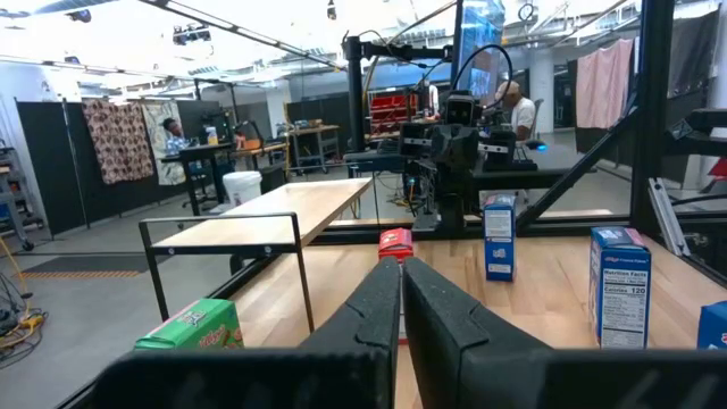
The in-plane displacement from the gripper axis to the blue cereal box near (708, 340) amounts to 22.7cm right and 11.8cm down.
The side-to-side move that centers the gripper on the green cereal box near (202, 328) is 14.4cm left.
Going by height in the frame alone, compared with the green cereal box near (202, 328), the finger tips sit higher.
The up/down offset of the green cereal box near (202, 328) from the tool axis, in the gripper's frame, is 13.9cm down.
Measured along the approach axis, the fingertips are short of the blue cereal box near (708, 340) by 11.2cm.
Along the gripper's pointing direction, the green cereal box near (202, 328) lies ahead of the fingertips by 14.9cm.
